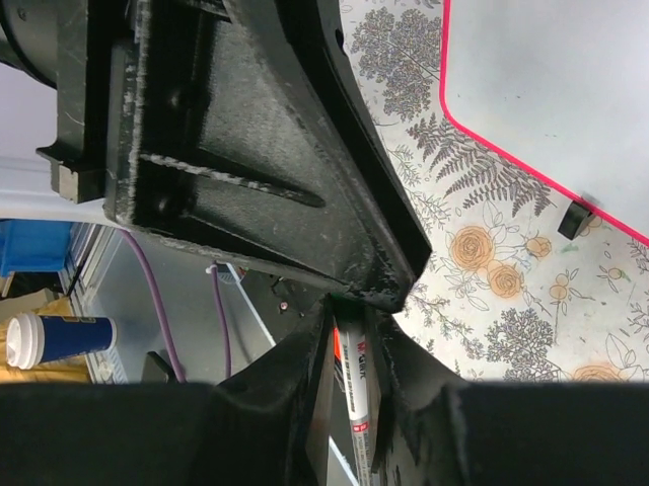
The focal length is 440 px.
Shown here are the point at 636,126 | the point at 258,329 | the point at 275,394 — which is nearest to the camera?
the point at 275,394

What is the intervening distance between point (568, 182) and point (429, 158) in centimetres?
13.8

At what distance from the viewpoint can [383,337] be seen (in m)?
0.101

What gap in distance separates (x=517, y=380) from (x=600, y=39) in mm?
263

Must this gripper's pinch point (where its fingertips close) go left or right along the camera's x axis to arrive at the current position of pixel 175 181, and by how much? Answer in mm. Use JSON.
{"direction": "left", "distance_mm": 51}

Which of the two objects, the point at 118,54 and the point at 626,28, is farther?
the point at 626,28

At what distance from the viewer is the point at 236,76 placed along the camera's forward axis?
114 mm

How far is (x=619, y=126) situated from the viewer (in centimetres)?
25.1

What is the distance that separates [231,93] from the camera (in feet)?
0.380

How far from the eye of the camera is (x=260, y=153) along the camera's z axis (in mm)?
119

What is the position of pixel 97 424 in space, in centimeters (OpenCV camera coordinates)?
(-1.7, 1.4, 3.3)

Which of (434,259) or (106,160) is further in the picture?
(434,259)

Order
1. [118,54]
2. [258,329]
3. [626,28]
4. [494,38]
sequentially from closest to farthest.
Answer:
[118,54], [626,28], [494,38], [258,329]

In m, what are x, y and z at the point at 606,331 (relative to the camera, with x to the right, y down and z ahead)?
(0.207, 0.065, 0.306)

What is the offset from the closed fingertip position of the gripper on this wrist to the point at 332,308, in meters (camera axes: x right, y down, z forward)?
(-0.006, 0.000, -0.016)

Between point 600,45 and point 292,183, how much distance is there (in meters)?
0.221

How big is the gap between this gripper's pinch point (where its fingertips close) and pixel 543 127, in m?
0.233

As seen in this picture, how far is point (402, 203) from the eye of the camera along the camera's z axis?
134 mm

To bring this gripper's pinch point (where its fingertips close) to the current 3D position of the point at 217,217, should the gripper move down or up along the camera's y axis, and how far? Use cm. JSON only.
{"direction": "up", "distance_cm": 2.8}

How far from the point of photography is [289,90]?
108 millimetres

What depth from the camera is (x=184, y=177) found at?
5.04 inches

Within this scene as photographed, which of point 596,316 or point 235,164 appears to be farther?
point 596,316

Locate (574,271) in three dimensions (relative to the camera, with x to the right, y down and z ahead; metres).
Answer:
(0.193, 0.022, 0.324)

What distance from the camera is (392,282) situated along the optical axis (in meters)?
0.118

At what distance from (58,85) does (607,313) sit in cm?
34.8

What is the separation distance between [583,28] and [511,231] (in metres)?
0.164

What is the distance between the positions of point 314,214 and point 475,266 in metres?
0.293
